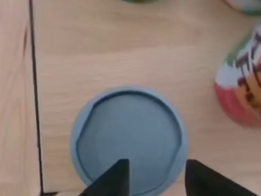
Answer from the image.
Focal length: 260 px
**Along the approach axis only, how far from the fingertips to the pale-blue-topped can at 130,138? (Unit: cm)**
4.0

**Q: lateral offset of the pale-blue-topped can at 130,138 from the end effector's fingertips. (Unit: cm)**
left: 1.1

